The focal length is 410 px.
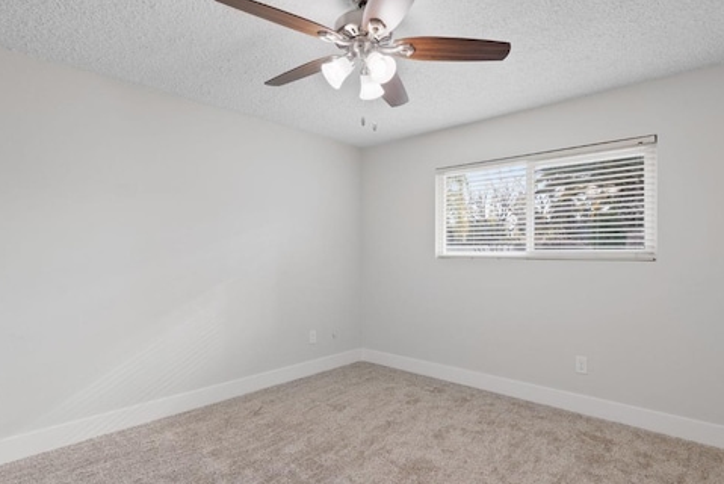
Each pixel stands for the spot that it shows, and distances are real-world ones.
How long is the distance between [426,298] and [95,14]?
320cm

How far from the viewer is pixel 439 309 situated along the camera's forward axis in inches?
152

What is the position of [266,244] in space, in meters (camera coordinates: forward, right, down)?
(3.66, -0.85, 0.02)

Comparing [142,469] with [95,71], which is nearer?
[142,469]

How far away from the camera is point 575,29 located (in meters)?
2.13

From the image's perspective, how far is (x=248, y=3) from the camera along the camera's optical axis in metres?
1.47

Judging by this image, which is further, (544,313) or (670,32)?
(544,313)

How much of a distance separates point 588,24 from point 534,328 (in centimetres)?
215

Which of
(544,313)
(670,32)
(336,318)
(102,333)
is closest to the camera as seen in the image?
(670,32)

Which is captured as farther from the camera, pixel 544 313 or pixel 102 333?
pixel 544 313

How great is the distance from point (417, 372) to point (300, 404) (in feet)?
4.32

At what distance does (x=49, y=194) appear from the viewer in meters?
2.50

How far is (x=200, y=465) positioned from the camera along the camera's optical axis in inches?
88.7

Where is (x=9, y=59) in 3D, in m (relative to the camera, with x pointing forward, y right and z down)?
(2.39, -2.02, -1.04)

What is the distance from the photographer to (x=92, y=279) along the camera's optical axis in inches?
105

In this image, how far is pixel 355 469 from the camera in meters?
2.19

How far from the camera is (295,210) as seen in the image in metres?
3.91

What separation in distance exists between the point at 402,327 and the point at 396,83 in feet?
8.66

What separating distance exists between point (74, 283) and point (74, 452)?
100 centimetres

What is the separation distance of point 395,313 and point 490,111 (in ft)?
6.99

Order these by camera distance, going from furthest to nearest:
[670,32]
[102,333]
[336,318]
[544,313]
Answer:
[336,318]
[544,313]
[102,333]
[670,32]

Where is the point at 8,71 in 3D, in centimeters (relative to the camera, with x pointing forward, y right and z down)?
(238, -202, -97)

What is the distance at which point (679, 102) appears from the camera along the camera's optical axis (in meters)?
2.64
